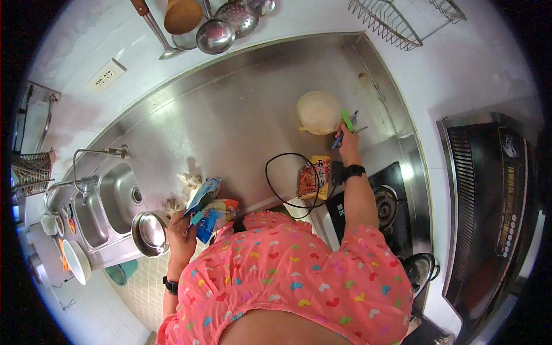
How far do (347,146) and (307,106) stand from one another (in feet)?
0.649

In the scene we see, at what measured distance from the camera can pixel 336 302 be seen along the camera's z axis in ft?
0.525

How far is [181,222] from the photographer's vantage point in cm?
33.0

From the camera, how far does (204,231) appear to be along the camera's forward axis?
37.0 centimetres

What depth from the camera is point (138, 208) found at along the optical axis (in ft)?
2.080

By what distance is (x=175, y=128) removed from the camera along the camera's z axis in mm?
541

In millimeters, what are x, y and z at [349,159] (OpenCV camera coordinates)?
(206, -35, 503)

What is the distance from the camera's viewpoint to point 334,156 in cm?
65.8

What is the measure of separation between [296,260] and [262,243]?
0.067 m

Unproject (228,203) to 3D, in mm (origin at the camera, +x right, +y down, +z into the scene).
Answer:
(-145, 91, 472)

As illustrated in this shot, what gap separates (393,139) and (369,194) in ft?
1.352

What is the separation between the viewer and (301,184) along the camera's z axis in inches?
23.19

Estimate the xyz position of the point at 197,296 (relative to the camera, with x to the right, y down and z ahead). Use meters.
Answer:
(-0.120, 0.180, 0.185)

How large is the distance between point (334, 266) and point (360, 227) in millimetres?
151

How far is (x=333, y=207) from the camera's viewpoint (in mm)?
673

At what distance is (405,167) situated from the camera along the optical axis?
2.181 feet
